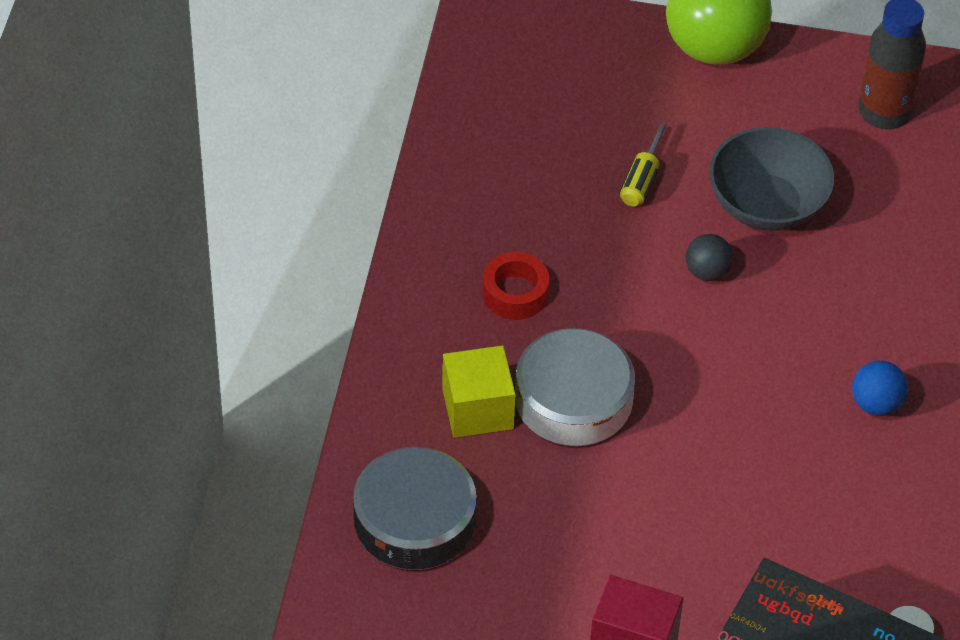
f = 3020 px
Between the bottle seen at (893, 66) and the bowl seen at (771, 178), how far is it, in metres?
About 0.12 meters
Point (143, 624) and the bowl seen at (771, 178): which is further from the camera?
Point (143, 624)
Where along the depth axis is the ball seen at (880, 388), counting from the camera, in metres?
About 2.14 meters
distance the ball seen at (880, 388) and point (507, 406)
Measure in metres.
About 0.27 meters
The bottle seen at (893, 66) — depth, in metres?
About 2.28 meters
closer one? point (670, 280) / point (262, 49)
Point (670, 280)
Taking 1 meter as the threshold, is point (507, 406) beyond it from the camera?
Yes
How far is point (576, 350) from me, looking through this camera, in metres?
About 2.16 meters
